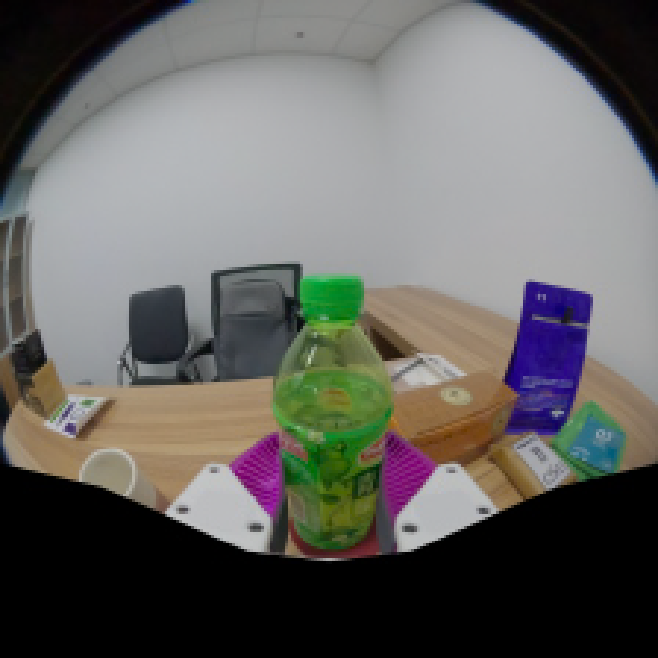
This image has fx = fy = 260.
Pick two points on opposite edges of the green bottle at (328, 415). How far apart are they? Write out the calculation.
Real size ≈ 4.4 cm
Edges: (274, 415), (389, 415)
Size in the image = 389 - 274 = 115 px
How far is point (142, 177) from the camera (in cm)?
103.4
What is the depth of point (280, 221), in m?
1.362
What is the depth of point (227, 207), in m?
1.261
